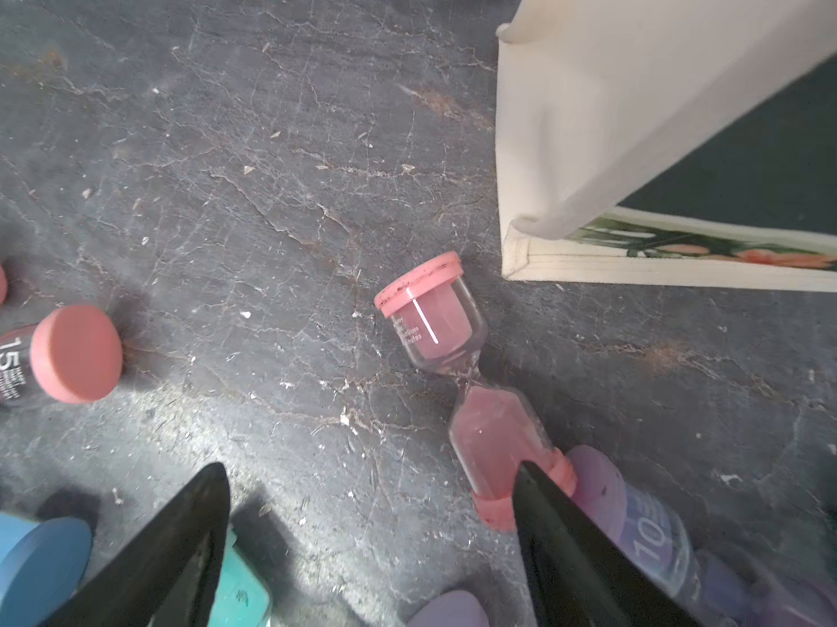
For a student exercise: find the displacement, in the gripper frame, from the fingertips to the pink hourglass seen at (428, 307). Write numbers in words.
right by two centimetres, up by one centimetre, forward by seven centimetres
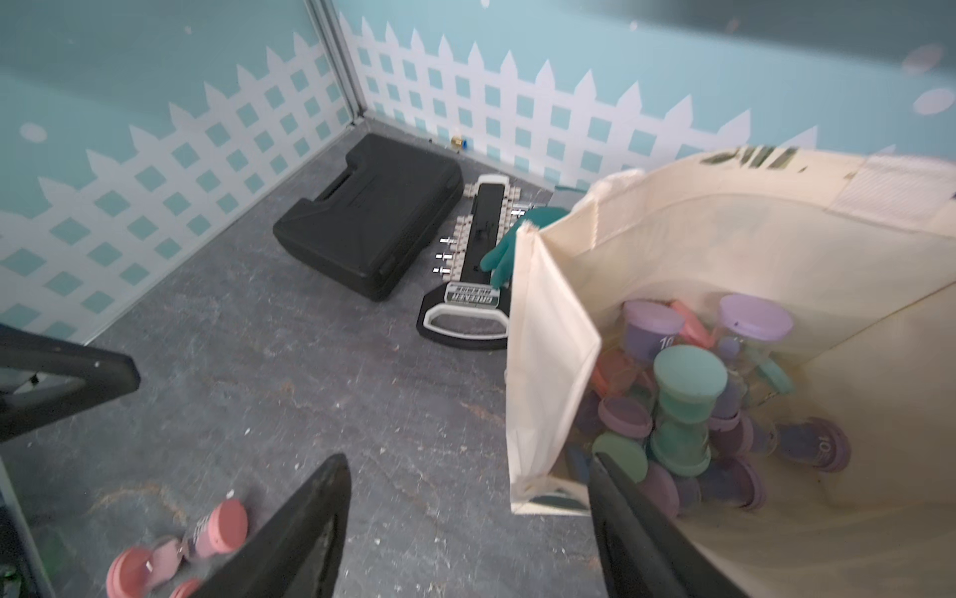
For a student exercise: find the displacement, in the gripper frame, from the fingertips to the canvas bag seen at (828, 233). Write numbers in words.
right by twenty-two centimetres, up by three centimetres, forward by fourteen centimetres
